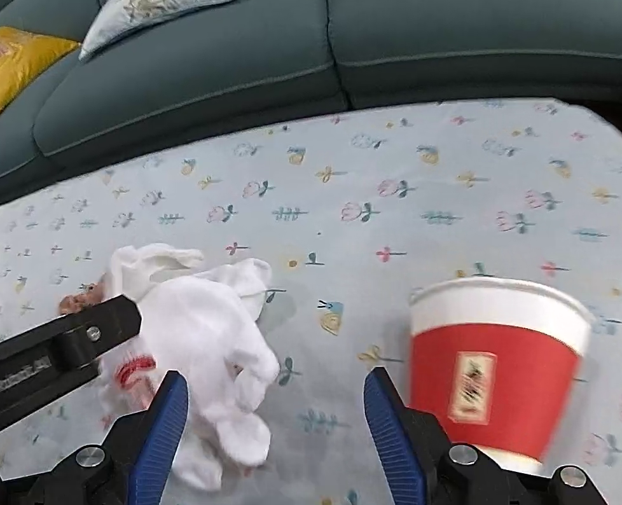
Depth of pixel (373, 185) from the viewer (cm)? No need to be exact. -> 26 centimeters
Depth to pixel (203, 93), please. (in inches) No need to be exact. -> 26 inches
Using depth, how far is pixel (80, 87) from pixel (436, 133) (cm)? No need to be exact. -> 79 centimeters
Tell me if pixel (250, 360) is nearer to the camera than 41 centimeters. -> Yep
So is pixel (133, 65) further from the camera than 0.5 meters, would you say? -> Yep
